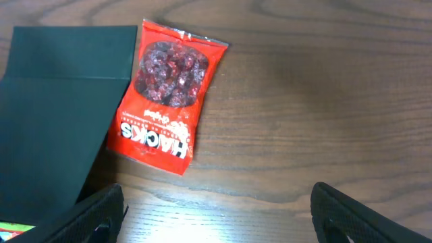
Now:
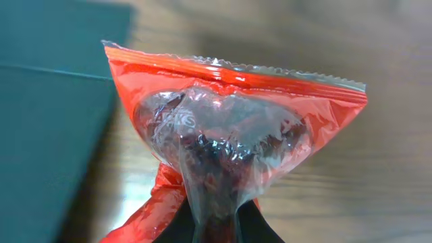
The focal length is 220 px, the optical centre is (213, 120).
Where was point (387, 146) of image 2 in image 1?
[340, 109]
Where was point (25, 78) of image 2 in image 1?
[69, 83]
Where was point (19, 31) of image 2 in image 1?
[65, 53]
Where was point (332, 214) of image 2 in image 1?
[292, 167]
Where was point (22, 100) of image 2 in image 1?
[68, 97]
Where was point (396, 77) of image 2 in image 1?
[346, 50]
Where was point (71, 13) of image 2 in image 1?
[94, 36]
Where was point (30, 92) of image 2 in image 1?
[72, 92]
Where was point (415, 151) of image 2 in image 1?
[366, 111]
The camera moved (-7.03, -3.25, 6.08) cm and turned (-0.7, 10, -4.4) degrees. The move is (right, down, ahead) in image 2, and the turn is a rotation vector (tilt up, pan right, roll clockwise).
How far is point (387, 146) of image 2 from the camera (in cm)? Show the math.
Same point in image 1: (340, 109)
Lens distortion: small
With the camera's turn undone = (340, 109) rotated by (0.7, -10, 4.4) degrees = (294, 115)
Disparity in x = 294 − 387 = -93 px
Pixels from centre = 294 − 213 = 81 px
Depth = (focal length × move right − pixels from centre × move ahead) ÷ disparity = (220 × (-7.03) − 81 × 6.08) ÷ (-93) = (-1546.6 − 492.48) ÷ (-93) = -2039.08 ÷ (-93) = 21.9 cm
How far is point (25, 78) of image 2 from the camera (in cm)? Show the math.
Same point in image 1: (69, 83)
Lens distortion: small
With the camera's turn undone = (69, 83) rotated by (0.7, -10, 4.4) degrees = (10, 60)
Disparity in y = 60 − 78 = -18 px
Pixels from centre = 60 − 120 = -60 px
Depth = (focal length × move down − pixels from centre × move ahead) ÷ disparity = (220 × (-3.25) − (-60) × 6.08) ÷ (-18) = (-715 − (-364.8)) ÷ (-18) = -350.2 ÷ (-18) = 19.5 cm
